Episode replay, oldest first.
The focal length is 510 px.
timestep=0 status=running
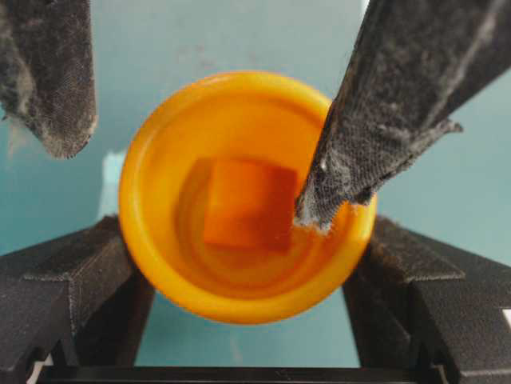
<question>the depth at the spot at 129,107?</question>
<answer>0.193 m</answer>
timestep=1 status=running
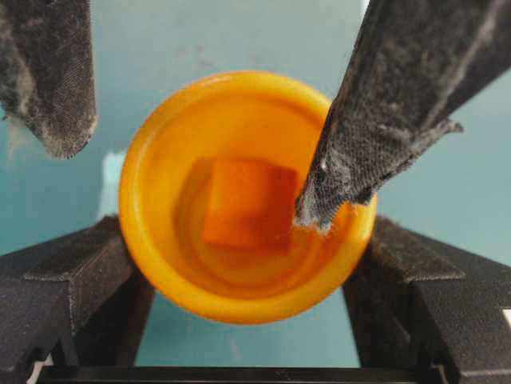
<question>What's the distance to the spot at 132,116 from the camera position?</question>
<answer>0.193 m</answer>
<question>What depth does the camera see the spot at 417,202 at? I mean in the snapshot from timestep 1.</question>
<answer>0.195 m</answer>
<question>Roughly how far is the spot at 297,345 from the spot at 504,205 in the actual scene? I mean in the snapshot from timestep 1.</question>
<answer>0.097 m</answer>
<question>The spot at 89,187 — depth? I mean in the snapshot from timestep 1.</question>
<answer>0.191 m</answer>
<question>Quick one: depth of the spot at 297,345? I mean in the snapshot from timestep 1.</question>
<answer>0.189 m</answer>
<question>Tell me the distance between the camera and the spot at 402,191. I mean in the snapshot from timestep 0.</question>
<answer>0.195 m</answer>
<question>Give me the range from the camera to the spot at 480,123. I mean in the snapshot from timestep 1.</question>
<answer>0.198 m</answer>
